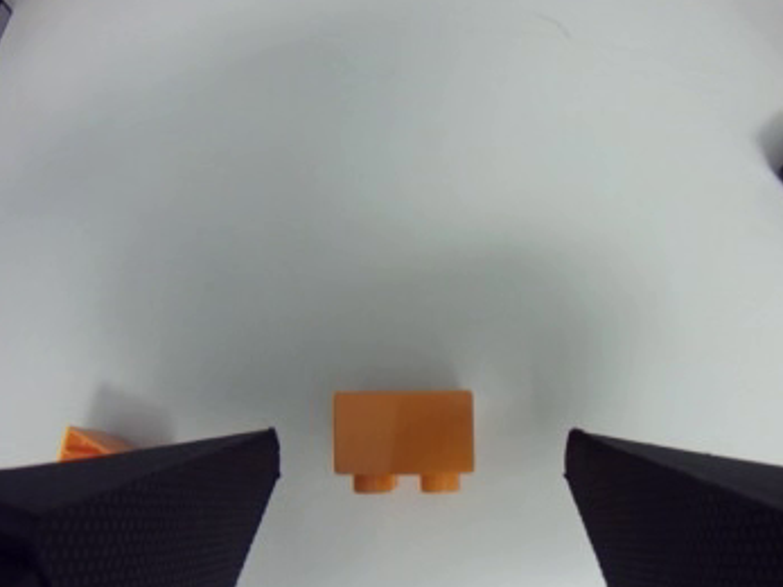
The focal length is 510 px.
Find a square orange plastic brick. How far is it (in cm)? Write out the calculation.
Position in the image: (400, 427)
Edge pixels: (335, 442), (472, 442)
Size in pixels = 472 − 335 = 137 px
Physical size ≈ 3.1 cm
Distance = focal length × physical size ÷ size in pixels = 510 × 3.1 ÷ 137 = 11.5 cm
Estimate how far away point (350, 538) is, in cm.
13.4
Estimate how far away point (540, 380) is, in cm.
14.5
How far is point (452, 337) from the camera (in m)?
0.150
